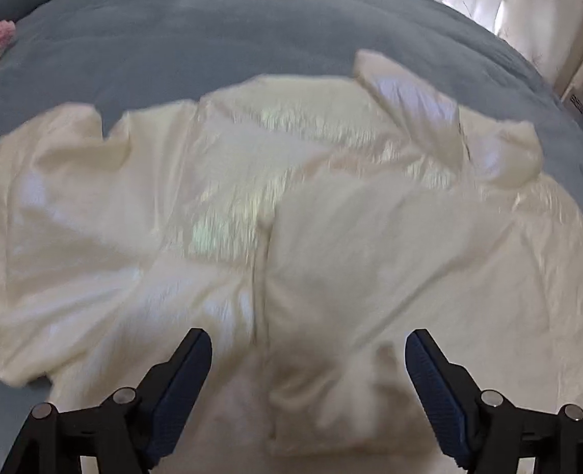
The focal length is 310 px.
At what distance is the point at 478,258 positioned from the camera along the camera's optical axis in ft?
0.531

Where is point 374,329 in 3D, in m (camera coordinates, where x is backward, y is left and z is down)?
(-0.138, -0.038, 0.043)

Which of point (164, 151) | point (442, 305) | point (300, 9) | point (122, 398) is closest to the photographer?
point (122, 398)

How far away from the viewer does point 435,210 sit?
0.174 metres

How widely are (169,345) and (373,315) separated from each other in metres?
0.096

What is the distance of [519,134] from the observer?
25.4cm

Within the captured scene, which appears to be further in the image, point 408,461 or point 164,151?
point 164,151

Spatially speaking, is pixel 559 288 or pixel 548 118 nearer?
pixel 559 288

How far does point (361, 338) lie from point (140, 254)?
0.381 ft

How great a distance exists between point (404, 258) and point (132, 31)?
463 mm

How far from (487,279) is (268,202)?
5.38 inches

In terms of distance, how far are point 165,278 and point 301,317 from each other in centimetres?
7.0

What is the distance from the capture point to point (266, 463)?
108 millimetres

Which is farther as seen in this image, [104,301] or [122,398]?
[104,301]

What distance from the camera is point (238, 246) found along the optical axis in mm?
167

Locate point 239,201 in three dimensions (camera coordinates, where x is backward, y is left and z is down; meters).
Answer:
(-0.180, 0.030, -0.021)

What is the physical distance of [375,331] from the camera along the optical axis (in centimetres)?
13.7

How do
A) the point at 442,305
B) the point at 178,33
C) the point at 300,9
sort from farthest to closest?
the point at 300,9, the point at 178,33, the point at 442,305

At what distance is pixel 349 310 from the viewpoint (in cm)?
14.1

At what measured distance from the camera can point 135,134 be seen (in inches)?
7.39

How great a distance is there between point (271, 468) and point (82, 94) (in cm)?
36.8

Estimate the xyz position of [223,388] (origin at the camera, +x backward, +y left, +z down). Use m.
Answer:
(-0.125, 0.031, 0.066)

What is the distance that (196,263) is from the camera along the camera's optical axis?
15.6cm
